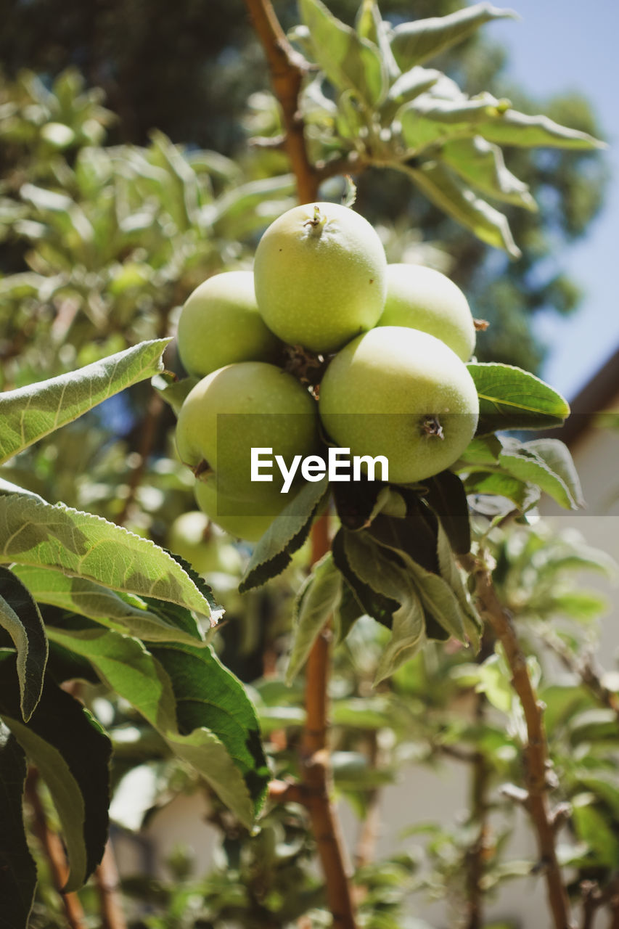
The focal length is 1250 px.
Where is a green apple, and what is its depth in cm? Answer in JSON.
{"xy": [400, 400], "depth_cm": 44.0}
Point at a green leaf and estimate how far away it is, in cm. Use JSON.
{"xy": [195, 708], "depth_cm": 48.8}
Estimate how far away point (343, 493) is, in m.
0.469
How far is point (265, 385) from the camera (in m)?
0.461
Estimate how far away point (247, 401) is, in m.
0.455
